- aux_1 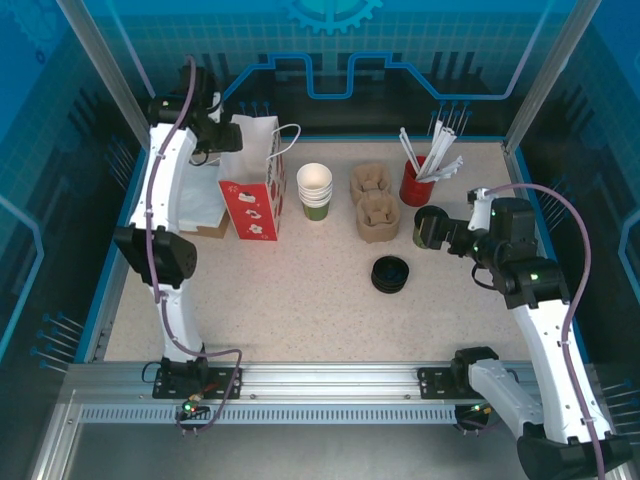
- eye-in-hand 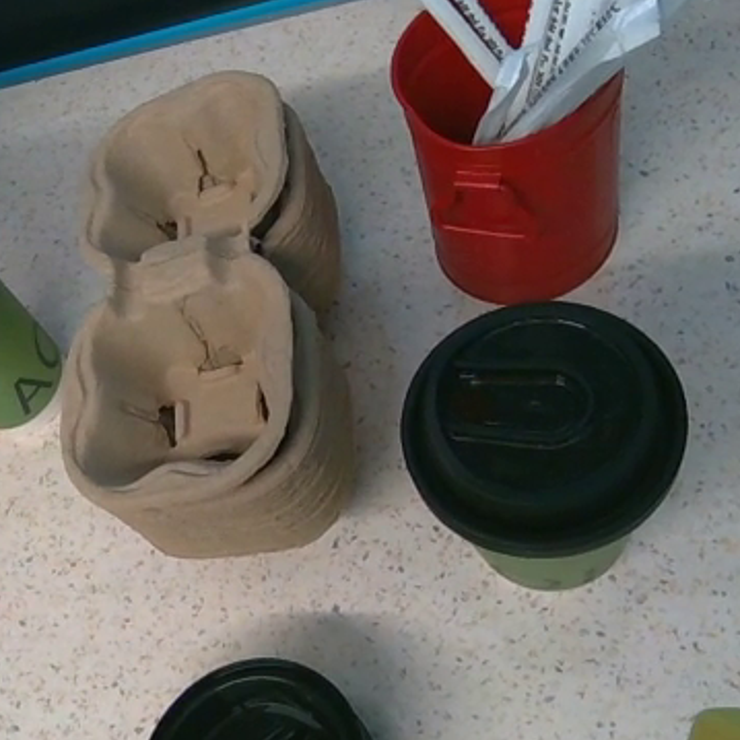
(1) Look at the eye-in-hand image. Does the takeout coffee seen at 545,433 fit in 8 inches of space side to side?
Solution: Yep
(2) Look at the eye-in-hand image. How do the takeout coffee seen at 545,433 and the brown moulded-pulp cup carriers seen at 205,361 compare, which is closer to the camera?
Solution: Closer: the takeout coffee
